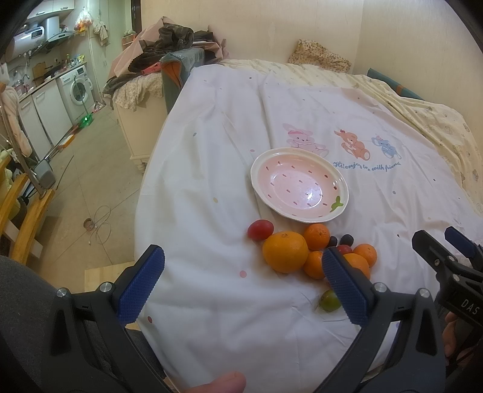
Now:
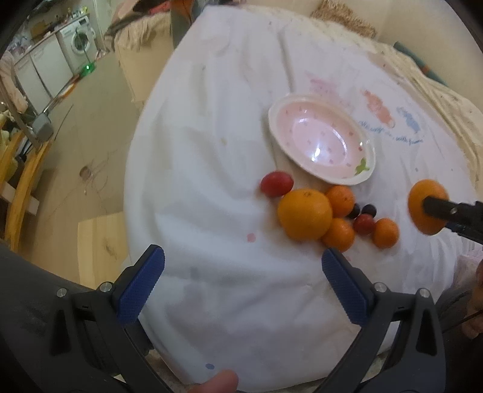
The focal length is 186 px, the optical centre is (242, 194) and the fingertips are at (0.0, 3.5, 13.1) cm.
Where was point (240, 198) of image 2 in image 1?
[231, 244]
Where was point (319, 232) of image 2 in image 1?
[298, 264]
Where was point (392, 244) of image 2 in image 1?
[370, 265]
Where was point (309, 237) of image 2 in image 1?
[291, 268]
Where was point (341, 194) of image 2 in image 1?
[316, 230]
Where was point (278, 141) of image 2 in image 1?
[260, 195]
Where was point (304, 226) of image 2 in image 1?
[284, 261]
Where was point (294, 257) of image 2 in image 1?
[280, 286]
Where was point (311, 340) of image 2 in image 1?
[305, 353]
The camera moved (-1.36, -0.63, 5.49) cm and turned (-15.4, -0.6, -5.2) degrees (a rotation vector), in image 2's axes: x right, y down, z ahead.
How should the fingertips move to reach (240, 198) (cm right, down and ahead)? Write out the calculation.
In image 1: (231, 244)
Lens distortion: small
Corrected for the turn = (231, 244) rotated by (15.4, 0.6, 5.2) degrees = (231, 192)
Disparity in x = 231 - 240 = -9 px, too small to triangulate
Depth ~ 21.3 cm
Right of the camera = (x - centre x) * depth / focal length = (240 - 242) * 21.3 / 186 = -0.2 cm
Down from the camera = (y - centre y) * depth / focal length = (198 - 194) * 21.3 / 186 = 0.5 cm
From the fingertips = (right, down, depth) - fingertips = (-0.2, 0.5, 21.3) - (0.0, 3.5, 13.1) = (-0.2, -3.0, 8.2) cm
Is that point where the fingertips would close? no
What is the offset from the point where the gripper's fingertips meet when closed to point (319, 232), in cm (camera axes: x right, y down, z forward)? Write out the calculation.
In image 1: (298, 264)
Lens distortion: too large to triangulate
Depth ~ 18.4 cm
Right of the camera ~ 8.2 cm
Down from the camera ~ 4.1 cm
From the fingertips = (right, down, depth) - fingertips = (8.2, 4.1, 18.4) - (0.0, 3.5, 13.1) = (8.2, 0.6, 5.3) cm
Is that point where the fingertips would close? no
